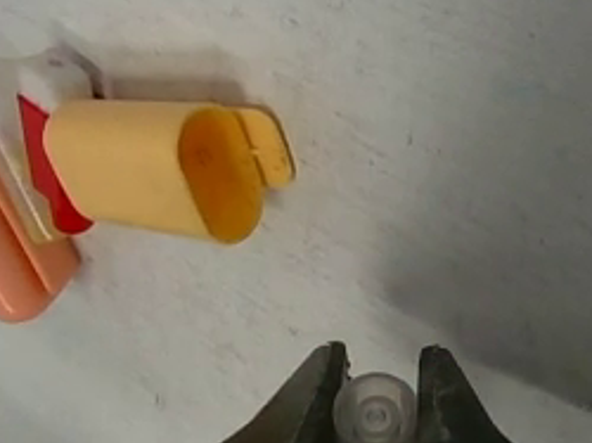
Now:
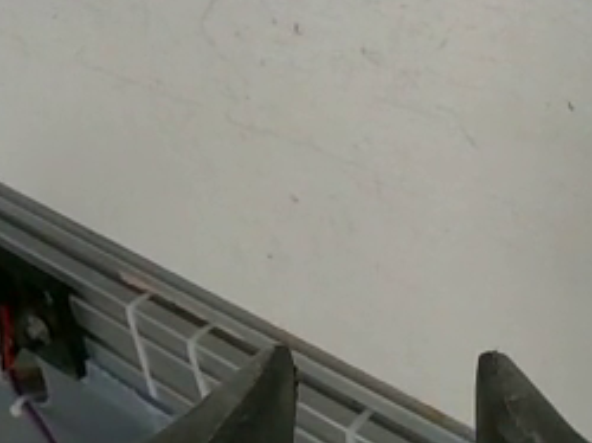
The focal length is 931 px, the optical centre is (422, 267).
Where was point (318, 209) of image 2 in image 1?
out of view
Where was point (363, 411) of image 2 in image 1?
out of view
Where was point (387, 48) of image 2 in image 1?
out of view
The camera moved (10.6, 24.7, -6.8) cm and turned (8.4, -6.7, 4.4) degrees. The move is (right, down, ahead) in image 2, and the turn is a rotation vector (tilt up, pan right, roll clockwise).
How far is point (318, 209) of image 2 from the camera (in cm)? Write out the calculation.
Match in image 1: out of view, so can't triangulate
Depth ~ 32.3 cm
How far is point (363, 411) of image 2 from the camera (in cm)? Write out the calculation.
Match in image 1: out of view, so can't triangulate
Depth ~ 37.9 cm
